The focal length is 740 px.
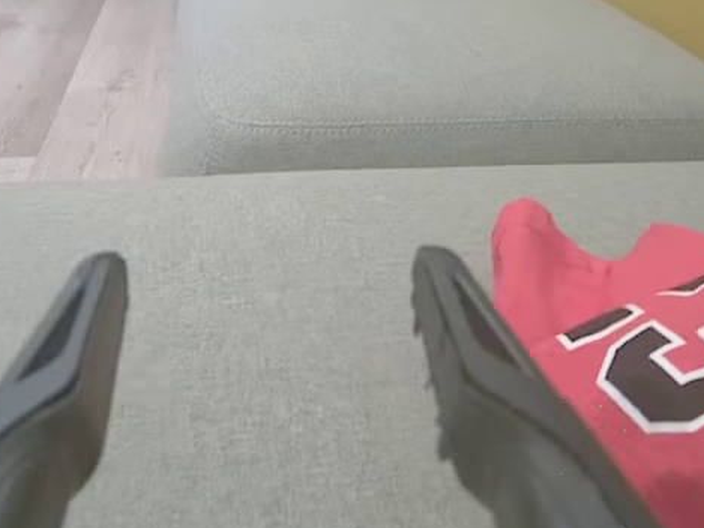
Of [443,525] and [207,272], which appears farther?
[207,272]

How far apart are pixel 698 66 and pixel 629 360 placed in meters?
0.65

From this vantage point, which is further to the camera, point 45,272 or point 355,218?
point 355,218

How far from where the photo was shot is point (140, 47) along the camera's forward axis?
180.0 centimetres

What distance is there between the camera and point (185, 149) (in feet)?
2.17

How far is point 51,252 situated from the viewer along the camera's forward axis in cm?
37.3

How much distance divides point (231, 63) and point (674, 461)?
580 millimetres

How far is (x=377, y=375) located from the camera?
0.30 meters

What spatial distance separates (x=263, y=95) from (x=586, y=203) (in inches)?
12.48

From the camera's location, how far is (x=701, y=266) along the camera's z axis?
11.49 inches

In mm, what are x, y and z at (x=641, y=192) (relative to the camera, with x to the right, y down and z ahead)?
(174, -44, 463)

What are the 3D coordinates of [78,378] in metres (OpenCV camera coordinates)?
(-0.030, 0.013, 0.079)

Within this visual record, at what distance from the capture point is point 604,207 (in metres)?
0.44

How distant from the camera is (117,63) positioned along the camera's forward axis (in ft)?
5.50

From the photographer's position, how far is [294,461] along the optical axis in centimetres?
26.7

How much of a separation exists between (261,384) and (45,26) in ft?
6.30

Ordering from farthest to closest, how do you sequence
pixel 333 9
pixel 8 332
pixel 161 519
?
pixel 333 9 → pixel 8 332 → pixel 161 519

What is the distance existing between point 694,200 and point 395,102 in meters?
0.28

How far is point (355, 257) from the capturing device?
0.38 m

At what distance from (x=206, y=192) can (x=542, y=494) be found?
15.34 inches

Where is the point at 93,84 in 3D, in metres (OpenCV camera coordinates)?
(-0.578, -0.403, 1.566)

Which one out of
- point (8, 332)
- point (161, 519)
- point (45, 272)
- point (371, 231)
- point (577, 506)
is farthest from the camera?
point (371, 231)
